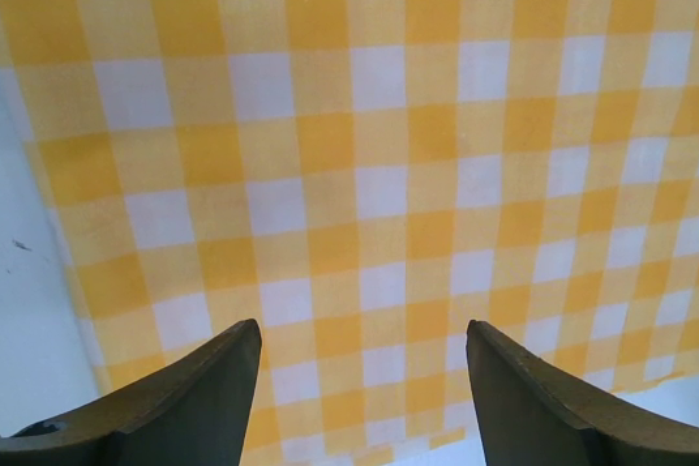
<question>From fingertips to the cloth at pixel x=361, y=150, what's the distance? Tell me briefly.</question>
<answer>Approximately 0.109 meters.</answer>
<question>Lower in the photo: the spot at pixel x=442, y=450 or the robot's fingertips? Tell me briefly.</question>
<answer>The spot at pixel x=442, y=450 is lower in the photo.</answer>
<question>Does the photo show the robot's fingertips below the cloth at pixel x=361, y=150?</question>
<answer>Yes.</answer>
